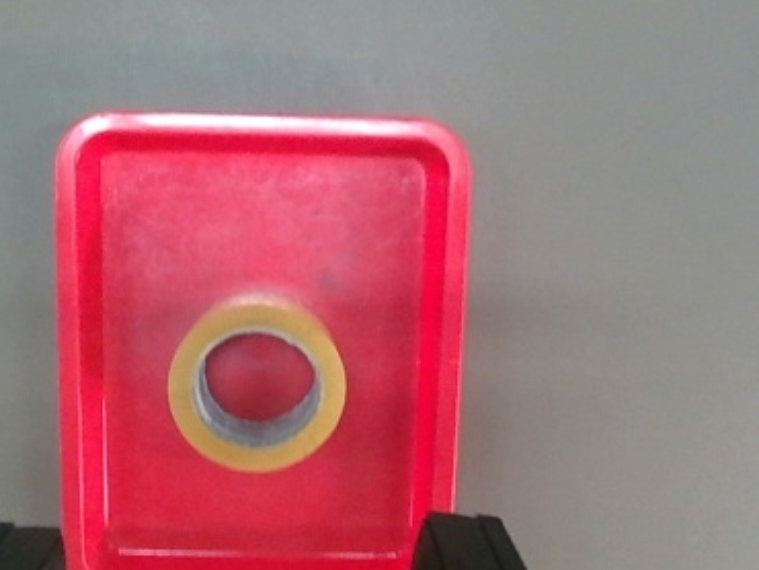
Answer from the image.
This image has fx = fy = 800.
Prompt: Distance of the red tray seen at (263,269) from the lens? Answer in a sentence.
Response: The camera sees the red tray seen at (263,269) at a depth of 54.4 centimeters.

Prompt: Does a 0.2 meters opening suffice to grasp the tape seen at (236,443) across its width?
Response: yes

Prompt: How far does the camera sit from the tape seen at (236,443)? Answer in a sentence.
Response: The depth of the tape seen at (236,443) is 51.3 centimeters.

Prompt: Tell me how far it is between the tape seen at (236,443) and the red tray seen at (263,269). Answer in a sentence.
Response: The tape seen at (236,443) and the red tray seen at (263,269) are 11.9 centimeters apart.

